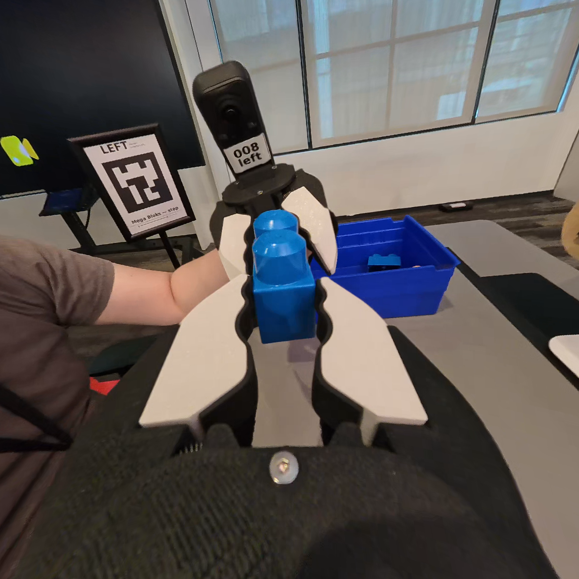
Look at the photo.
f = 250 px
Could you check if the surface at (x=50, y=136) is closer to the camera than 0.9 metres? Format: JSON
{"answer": false}
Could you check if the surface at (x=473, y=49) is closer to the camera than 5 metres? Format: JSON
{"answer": true}
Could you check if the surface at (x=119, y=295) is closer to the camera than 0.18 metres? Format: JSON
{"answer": false}
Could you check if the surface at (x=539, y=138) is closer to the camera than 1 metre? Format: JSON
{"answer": false}
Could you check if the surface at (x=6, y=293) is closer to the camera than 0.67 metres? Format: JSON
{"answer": true}
